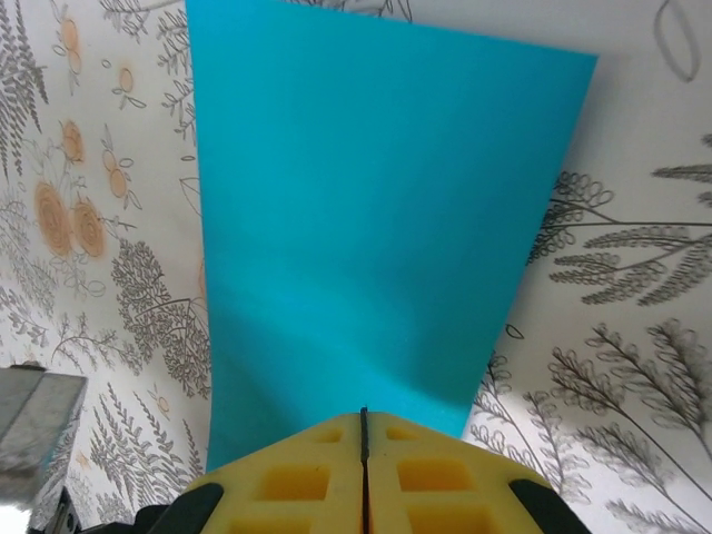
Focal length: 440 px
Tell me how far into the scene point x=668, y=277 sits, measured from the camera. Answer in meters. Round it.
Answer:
Looks like 0.08 m.
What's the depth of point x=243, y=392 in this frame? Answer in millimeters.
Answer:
Roughly 156 mm.
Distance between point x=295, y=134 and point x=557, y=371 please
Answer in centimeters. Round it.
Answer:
Around 8 cm.
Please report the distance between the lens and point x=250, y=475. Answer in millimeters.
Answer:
The camera is 65 mm from point x=250, y=475.
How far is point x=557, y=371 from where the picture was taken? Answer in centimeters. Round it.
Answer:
9 cm or so.
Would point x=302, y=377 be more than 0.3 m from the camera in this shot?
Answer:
no
